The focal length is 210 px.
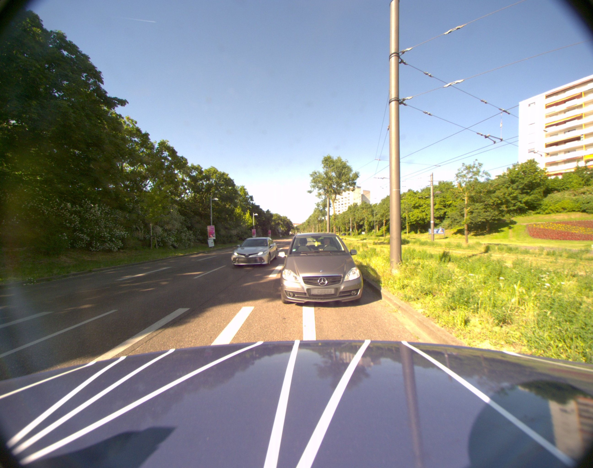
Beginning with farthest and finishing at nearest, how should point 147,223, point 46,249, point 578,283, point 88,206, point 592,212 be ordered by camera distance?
point 592,212, point 147,223, point 88,206, point 46,249, point 578,283

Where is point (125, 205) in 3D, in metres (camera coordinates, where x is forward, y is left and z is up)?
(18.54, 15.32, 2.71)

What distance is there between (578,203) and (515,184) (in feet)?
25.2

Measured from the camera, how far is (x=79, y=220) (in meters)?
14.1

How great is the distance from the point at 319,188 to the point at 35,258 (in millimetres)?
17918

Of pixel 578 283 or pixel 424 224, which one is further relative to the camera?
pixel 424 224

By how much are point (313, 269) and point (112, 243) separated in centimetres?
1723

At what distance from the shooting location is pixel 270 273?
915cm

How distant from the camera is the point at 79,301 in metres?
5.85

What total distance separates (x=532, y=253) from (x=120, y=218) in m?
29.2

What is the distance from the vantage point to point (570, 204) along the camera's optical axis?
32.2 meters

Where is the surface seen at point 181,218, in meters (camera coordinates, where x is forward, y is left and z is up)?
(25.32, 14.13, 2.17)

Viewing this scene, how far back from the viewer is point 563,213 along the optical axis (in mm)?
32875

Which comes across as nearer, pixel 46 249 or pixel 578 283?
pixel 578 283

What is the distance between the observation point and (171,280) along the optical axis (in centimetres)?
823

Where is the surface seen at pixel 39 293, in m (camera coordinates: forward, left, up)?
(6.97, 8.65, -1.91)

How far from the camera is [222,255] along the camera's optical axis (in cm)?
1819

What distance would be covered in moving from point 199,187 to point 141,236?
34.7 feet

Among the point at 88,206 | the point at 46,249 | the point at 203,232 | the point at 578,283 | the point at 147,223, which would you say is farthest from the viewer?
the point at 203,232

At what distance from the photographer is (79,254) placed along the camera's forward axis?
1329 cm

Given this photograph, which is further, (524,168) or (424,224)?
(424,224)

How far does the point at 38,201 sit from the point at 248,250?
13075 mm

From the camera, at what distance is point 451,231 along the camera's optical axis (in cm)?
4267
